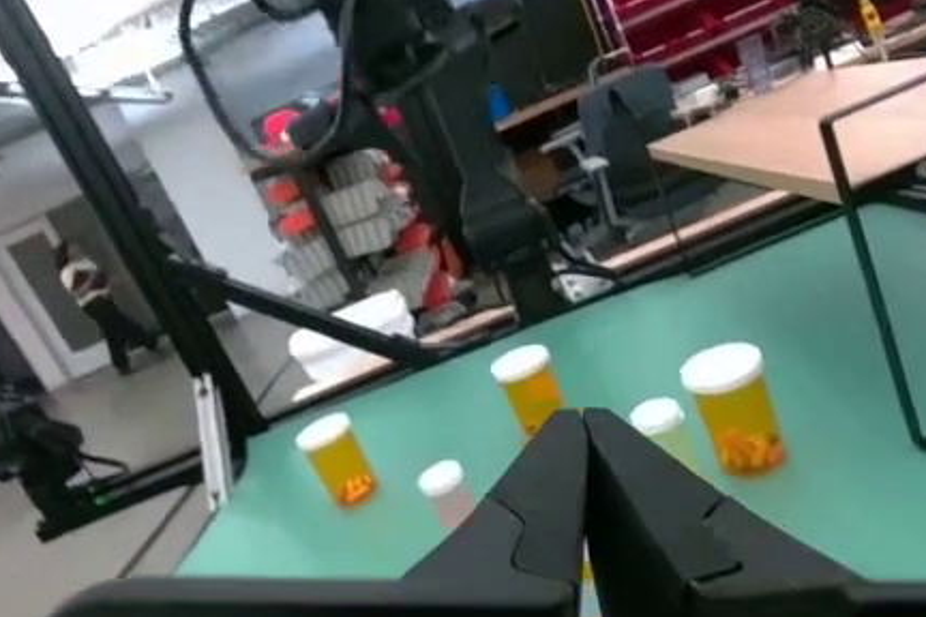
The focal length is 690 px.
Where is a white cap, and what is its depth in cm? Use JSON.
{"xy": [719, 369], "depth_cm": 38.5}
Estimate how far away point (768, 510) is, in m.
0.359
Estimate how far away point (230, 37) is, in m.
4.217
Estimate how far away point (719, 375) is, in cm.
37.9
